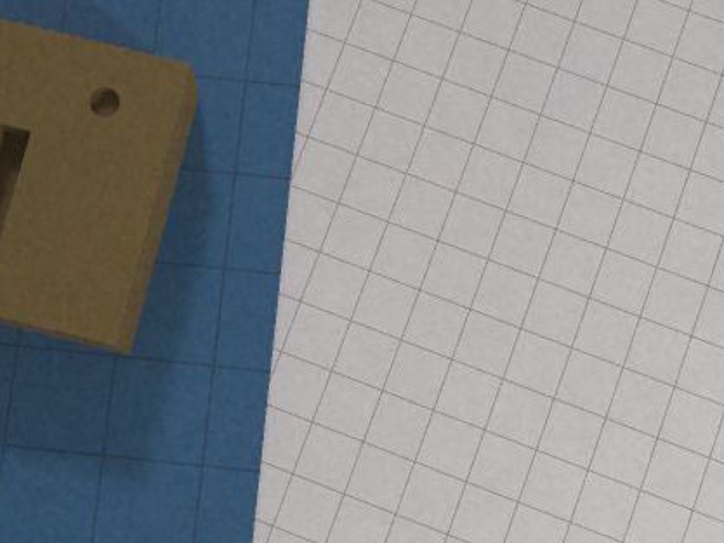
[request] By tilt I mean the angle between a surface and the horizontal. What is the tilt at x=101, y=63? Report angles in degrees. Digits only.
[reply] 0
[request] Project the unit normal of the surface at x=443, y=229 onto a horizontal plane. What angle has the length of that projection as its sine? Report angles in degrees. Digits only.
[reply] 0
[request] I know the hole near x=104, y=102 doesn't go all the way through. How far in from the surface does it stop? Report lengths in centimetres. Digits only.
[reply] 0.6
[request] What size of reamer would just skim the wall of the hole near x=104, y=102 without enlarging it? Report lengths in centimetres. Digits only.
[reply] 1.3
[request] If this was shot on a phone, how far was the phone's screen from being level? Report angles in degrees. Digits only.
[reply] 8
